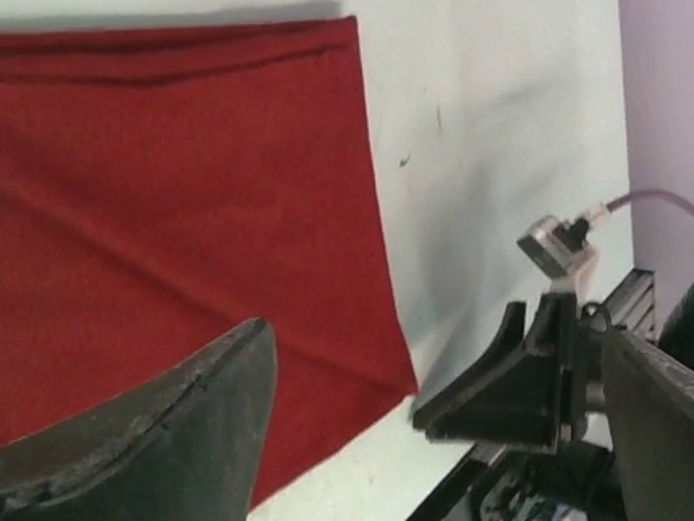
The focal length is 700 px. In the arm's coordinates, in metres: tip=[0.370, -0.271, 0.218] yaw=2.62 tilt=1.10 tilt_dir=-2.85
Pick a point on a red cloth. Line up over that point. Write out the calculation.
Red cloth: at (101, 188)
Spot straight below the gripper: (17, 254)
Offset right in the image ≈ 0.034 m
Offset up in the image ≈ 0.023 m
Image right, in the arm's axes = (cos(yaw), sin(yaw)) = (cos(2.62), sin(2.62)) = (-0.867, 0.498)
Image up, in the arm's axes = (-sin(yaw), cos(yaw)) = (-0.498, -0.867)
Move = offset right · image right + offset up · image up = 0.034 · (-0.867, 0.498) + 0.023 · (-0.498, -0.867) = (-0.041, -0.003) m
Goal = tip + move = (0.370, -0.271) + (-0.041, -0.003) = (0.329, -0.274) m
Length of the move = √((-0.041)² + (-0.003)²) = 0.041 m
Lined up before moving (within 0.02 m)? 0.041 ≥ 0.02, so no
